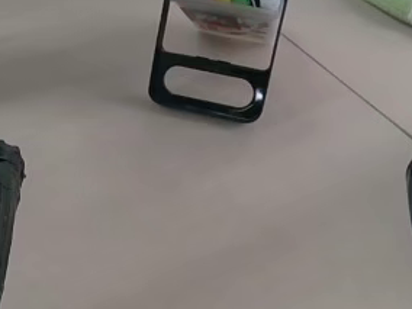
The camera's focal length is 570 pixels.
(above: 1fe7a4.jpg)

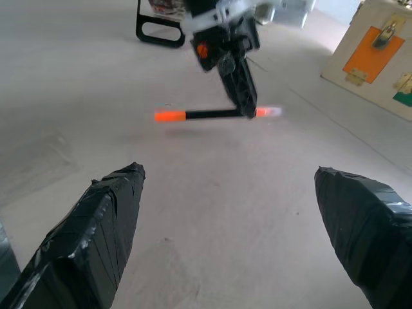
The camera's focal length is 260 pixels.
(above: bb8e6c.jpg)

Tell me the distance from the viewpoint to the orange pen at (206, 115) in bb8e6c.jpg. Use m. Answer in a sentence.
The scene depth at the orange pen at (206, 115) in bb8e6c.jpg is 0.269 m.
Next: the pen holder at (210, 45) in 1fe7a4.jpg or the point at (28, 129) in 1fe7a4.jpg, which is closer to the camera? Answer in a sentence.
In the depth comparison of the pen holder at (210, 45) in 1fe7a4.jpg and the point at (28, 129) in 1fe7a4.jpg, the closer one is the point at (28, 129) in 1fe7a4.jpg.
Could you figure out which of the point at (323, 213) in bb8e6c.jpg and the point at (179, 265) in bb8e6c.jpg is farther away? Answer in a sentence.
Comparing how far the point at (323, 213) in bb8e6c.jpg and the point at (179, 265) in bb8e6c.jpg are from the camera, the farther is the point at (179, 265) in bb8e6c.jpg.
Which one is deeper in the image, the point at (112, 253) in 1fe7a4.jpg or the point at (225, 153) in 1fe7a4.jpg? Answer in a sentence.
As for the point at (225, 153) in 1fe7a4.jpg and the point at (112, 253) in 1fe7a4.jpg, the farther away is the point at (225, 153) in 1fe7a4.jpg.
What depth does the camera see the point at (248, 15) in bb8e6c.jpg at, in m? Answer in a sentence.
Seen from the camera, the point at (248, 15) in bb8e6c.jpg lies at a depth of 0.213 m.
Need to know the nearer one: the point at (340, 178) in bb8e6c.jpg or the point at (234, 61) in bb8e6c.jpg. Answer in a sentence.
Weighing the point at (340, 178) in bb8e6c.jpg against the point at (234, 61) in bb8e6c.jpg for camera distance, the nearer is the point at (340, 178) in bb8e6c.jpg.
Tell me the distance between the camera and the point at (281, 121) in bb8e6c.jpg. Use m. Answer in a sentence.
The depth of the point at (281, 121) in bb8e6c.jpg is 0.322 m.
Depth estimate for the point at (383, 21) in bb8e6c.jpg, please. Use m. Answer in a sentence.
The estimated depth of the point at (383, 21) in bb8e6c.jpg from the camera is 0.336 m.
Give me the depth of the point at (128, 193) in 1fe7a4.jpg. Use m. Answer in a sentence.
Seen from the camera, the point at (128, 193) in 1fe7a4.jpg lies at a depth of 0.315 m.
